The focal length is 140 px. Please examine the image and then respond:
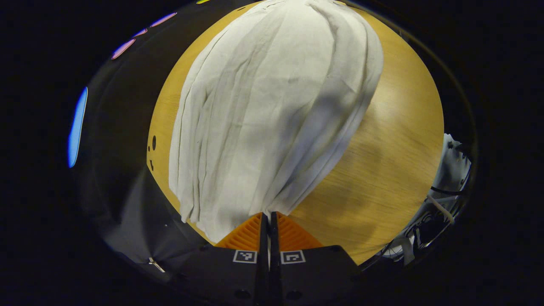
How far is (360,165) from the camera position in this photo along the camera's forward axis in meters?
0.119

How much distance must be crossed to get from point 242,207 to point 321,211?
102 millimetres

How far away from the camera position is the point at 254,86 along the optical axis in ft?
0.490

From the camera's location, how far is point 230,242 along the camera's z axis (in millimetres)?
83

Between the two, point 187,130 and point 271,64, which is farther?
point 187,130

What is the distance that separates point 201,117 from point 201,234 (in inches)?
10.51

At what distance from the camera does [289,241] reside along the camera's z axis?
84mm

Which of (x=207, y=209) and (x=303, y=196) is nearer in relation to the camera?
(x=303, y=196)

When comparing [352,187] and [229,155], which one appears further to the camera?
[229,155]

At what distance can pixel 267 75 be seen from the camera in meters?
0.141

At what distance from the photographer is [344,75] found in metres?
0.100

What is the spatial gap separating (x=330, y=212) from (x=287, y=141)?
0.105 m

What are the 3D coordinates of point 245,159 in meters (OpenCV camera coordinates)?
(-0.032, 0.006, 0.164)

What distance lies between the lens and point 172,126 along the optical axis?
261 millimetres

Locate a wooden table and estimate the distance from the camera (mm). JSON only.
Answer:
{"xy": [383, 140], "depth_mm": 105}

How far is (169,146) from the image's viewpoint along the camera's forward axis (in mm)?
270

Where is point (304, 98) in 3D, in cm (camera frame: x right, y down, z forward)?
(3.3, -6.5, 12.4)

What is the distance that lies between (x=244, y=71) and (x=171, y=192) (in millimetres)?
352
